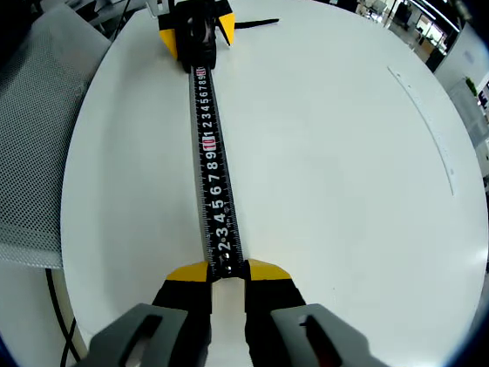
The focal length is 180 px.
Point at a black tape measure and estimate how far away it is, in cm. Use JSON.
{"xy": [218, 213], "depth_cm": 12.8}
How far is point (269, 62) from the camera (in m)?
0.21
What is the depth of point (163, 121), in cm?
17.3
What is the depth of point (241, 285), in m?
0.12
